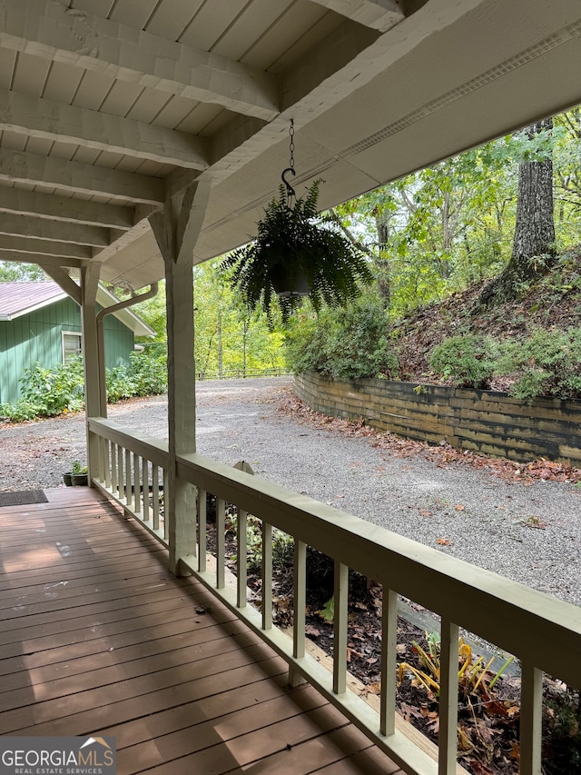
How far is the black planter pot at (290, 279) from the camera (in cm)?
202.6
